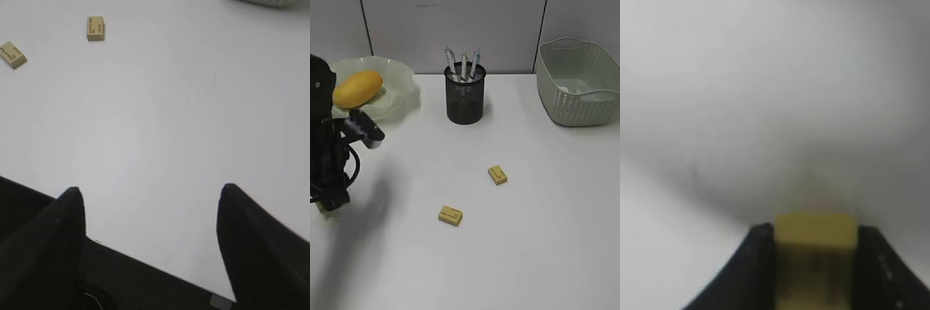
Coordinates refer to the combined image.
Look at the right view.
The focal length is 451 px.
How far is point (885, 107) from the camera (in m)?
0.117
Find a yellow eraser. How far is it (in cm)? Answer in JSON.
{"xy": [814, 276], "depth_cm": 11.3}
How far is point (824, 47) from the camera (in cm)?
11.0
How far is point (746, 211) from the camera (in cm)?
13.4
